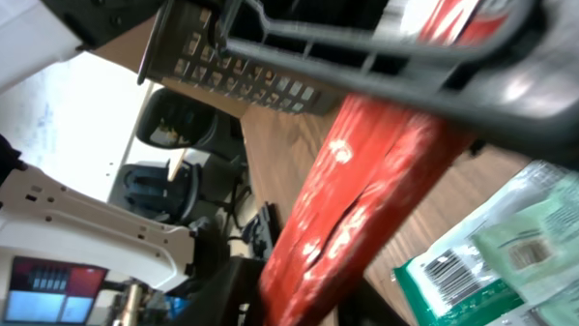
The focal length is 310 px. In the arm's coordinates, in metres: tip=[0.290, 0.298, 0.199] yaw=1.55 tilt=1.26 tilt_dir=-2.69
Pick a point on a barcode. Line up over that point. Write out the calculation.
Barcode: at (449, 275)
Going straight down, the gripper lands at: (547, 317)
Offset right in the image ≈ -0.060 m
Offset up in the image ≈ 0.037 m
Image right, in the arm's axes = (cos(yaw), sin(yaw)) = (cos(1.55), sin(1.55)) = (0.021, 1.000)
Image up, in the arm's axes = (-sin(yaw), cos(yaw)) = (-1.000, 0.021)
Move = offset right * image right + offset up * image up = -0.060 * (0.021, 1.000) + 0.037 * (-1.000, 0.021) = (-0.038, -0.059) m
Goal = tip + move = (0.290, 0.298) + (-0.038, -0.059) = (0.252, 0.239) m
Distance to move = sqrt((-0.038)^2 + (-0.059)^2) = 0.070 m
Lined up already (within 0.02 m)? 0.070 >= 0.02, so no
